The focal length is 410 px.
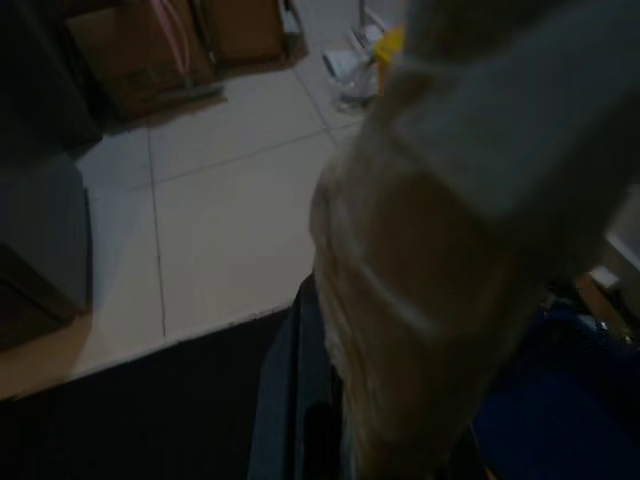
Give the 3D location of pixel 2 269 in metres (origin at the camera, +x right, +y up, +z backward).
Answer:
(-0.548, -0.055, -0.689)

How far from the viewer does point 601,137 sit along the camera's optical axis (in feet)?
0.144

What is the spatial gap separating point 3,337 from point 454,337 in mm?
1006

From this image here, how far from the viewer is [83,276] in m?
0.883

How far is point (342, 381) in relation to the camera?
0.064 meters

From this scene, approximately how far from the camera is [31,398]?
0.763 metres

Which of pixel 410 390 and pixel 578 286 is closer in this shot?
pixel 410 390

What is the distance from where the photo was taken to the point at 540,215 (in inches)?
1.83

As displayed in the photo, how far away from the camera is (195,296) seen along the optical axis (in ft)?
2.845

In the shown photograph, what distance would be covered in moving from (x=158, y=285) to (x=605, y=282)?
3.006 feet

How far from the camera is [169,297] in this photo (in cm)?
87.1

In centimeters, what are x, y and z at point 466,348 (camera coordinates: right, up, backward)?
(1.9, -1.4, -5.2)

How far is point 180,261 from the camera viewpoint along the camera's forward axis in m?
0.925

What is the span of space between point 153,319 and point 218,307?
0.138m

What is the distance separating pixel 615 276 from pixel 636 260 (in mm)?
53

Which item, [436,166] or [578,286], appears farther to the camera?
[578,286]

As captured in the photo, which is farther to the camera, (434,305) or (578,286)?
(578,286)

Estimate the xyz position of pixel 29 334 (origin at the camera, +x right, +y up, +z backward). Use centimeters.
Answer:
(-59.7, -19.9, -82.0)

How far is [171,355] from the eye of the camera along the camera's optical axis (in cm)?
78.8

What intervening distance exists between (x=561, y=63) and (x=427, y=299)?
31 millimetres

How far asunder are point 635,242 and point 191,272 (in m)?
0.873
